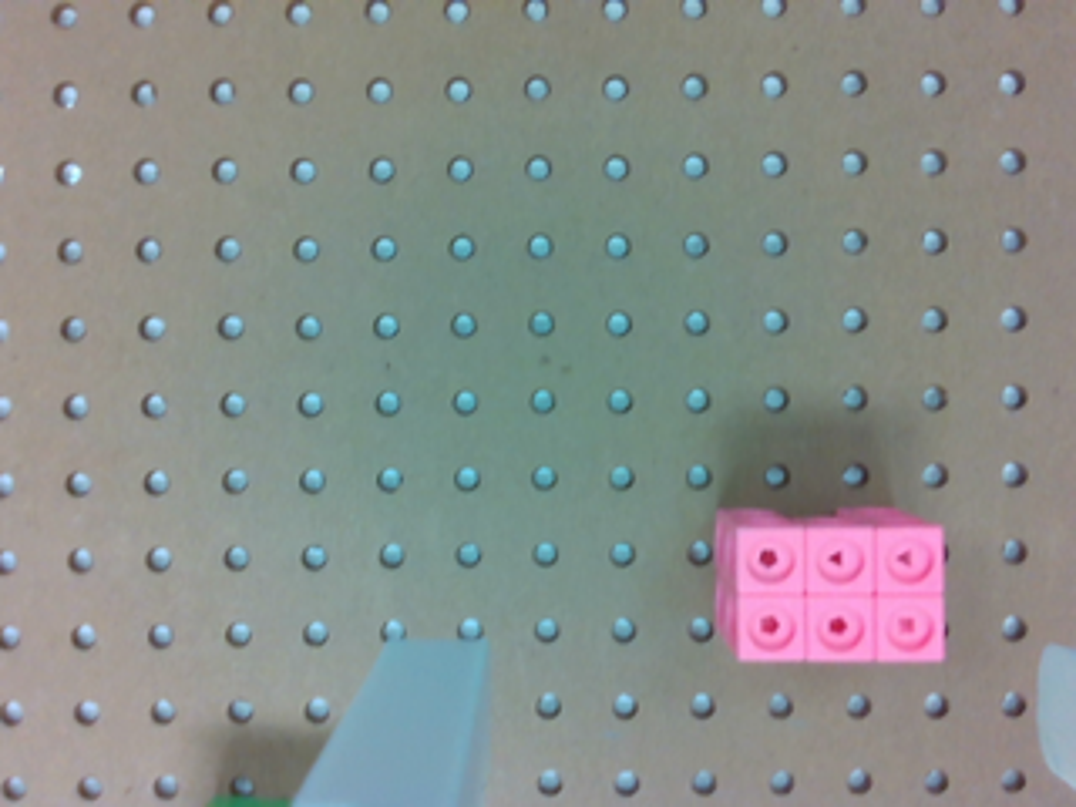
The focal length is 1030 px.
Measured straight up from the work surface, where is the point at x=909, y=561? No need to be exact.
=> Its height is 4 cm.
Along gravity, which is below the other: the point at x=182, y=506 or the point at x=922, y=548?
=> It's the point at x=182, y=506.
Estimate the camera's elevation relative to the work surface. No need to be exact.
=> The camera is at 34 cm.
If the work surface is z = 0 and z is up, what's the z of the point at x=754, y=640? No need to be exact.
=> Its height is 4 cm.
